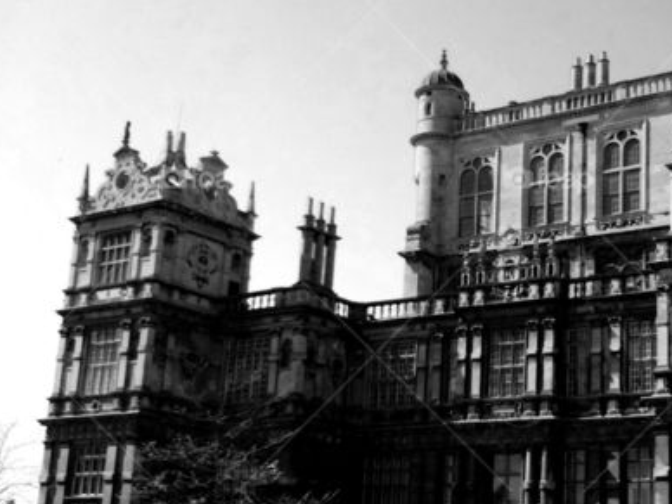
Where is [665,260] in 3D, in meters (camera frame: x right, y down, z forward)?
(13.06, 0.33, 44.82)

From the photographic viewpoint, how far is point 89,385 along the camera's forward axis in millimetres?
56594

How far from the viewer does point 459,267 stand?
189 feet

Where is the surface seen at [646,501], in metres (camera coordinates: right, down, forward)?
(12.32, 9.95, 44.75)

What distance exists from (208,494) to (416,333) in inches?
459

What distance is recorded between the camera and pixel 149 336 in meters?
54.9

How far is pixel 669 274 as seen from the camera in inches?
1754

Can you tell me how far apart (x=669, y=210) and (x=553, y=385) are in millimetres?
10077

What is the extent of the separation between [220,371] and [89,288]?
761 centimetres

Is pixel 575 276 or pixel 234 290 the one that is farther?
pixel 234 290

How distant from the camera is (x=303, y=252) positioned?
56219 mm

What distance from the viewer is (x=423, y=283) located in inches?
2278

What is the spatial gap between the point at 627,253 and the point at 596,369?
683 centimetres

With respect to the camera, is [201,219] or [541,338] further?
[201,219]

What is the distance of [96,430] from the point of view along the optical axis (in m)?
54.9

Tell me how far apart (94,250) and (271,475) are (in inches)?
642

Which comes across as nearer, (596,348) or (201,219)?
(596,348)

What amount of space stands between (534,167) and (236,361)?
1730 cm

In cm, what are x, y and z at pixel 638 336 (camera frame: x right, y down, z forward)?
(1246, 351, 4675)

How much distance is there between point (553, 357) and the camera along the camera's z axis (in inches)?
1903

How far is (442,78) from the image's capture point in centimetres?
6196
